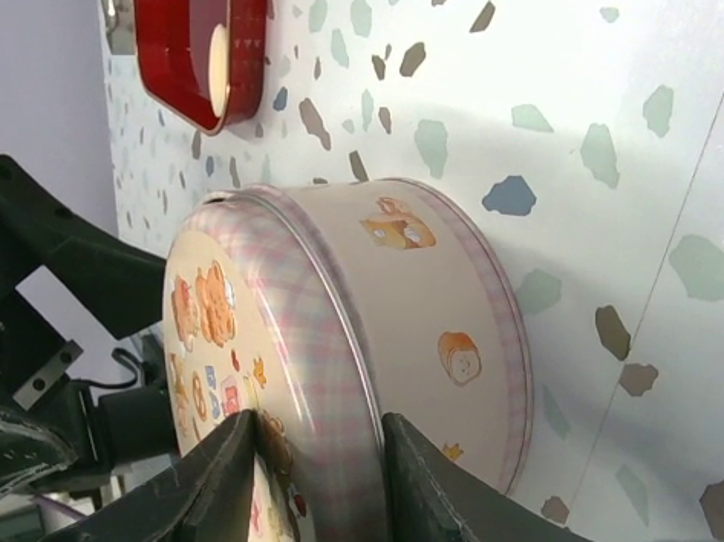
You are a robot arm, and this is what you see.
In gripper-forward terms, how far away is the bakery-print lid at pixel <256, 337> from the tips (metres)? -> 0.013 meters
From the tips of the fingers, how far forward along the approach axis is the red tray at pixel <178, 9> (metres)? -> 0.329 meters
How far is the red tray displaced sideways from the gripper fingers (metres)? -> Left 0.092 meters
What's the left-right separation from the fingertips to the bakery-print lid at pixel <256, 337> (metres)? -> Left 0.015 meters
